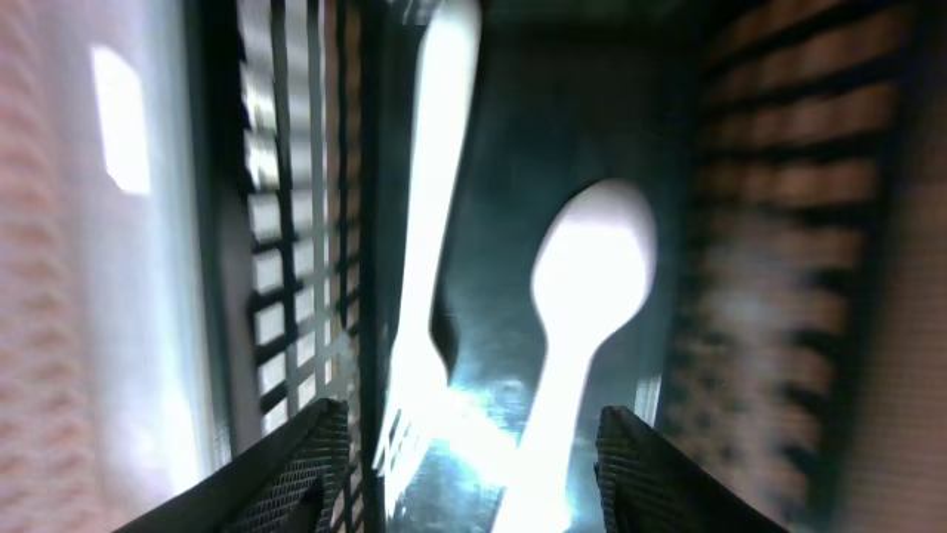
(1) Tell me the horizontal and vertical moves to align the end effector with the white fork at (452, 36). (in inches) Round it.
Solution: Pointing the fingers straight at the white fork at (452, 36) calls for a shift of 0 inches left and 3 inches up.
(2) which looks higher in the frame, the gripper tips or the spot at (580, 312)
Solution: In the frame, the spot at (580, 312) appears higher than the gripper tips.
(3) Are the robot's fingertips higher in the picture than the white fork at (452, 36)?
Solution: No.
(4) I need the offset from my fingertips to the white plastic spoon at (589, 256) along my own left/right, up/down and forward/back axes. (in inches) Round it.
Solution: For the jaws to reach the white plastic spoon at (589, 256), they need to travel 2 inches right, 0 inches up and 3 inches forward.
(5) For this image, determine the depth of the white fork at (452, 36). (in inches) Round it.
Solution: Looking through the camera, the white fork at (452, 36) is about 6 inches away.
